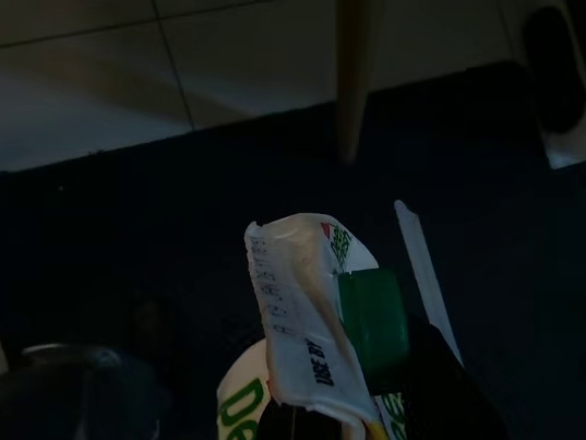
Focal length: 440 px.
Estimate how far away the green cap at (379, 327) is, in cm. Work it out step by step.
True span: about 1.2 cm
Opposite edges: (347, 335), (406, 321)
Span in pixels = sqrt((406 - 347)^2 + (335 - 321)^2) = 61 px
Distance = focal length * true span / span in pixels = 440 * 1.2 / 61 = 8.7 cm
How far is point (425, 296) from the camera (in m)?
0.728
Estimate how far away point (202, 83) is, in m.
0.675
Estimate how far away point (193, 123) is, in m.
0.693
